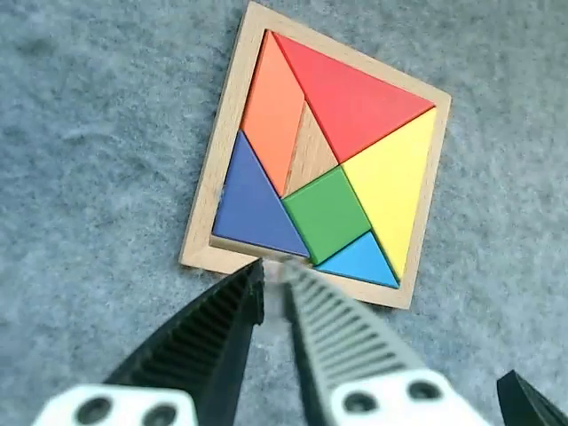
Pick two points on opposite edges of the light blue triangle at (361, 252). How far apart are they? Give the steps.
True size: about 2.4 cm
Edges: (356, 279), (366, 232)
Size in the image = sqrt((366 - 356)^2 + (279 - 232)^2) = 48 px
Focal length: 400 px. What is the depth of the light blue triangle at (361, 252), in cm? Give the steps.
Depth = focal length * true size / size in the image = 400 * 2.4 / 48 = 20.0 cm
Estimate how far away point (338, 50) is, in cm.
19.6
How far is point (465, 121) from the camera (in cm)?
23.7
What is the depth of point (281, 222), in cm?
18.3
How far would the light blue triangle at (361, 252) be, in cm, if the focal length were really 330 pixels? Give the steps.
Depth = focal length * true size / size in the image = 330 * 2.4 / 48 = 16.5 cm
